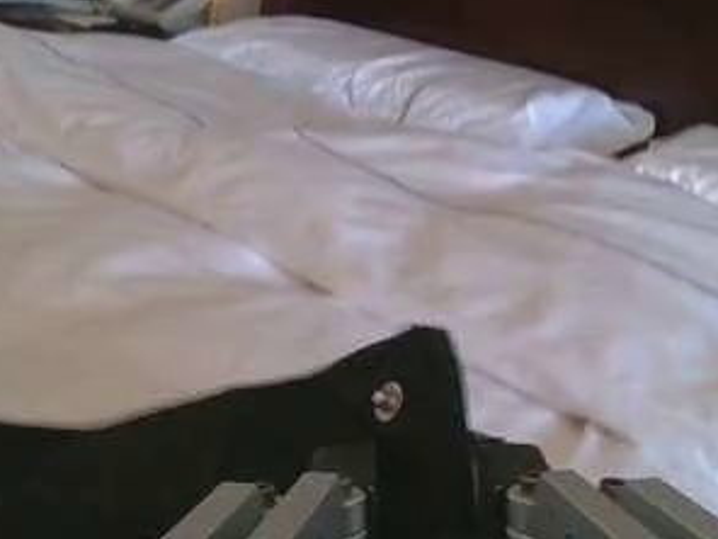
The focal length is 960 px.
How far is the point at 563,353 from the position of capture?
68.3 centimetres

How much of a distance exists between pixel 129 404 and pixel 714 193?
2.810ft

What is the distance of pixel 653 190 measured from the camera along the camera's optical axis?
1021mm

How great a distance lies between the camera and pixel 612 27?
1.70 m

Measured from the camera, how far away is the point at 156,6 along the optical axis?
6.929 ft

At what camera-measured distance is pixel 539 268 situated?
30.15 inches

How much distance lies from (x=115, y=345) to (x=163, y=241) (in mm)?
180

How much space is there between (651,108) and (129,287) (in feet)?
4.03

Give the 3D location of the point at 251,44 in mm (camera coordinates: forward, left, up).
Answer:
(1682, 190, 397)

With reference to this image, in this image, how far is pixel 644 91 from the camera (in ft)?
5.55

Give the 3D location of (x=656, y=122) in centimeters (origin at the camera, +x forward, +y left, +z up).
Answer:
(168.4, -52.8, 26.2)

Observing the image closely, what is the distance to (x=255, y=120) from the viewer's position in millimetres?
1139

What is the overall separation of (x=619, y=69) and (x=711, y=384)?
46.39 inches

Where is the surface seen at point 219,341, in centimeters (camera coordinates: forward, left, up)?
(65.7, 9.5, -4.8)

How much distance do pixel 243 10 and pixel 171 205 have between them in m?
1.50

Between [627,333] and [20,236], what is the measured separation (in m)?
0.48

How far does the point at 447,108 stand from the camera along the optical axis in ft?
4.89

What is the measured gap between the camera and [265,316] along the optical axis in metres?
0.70
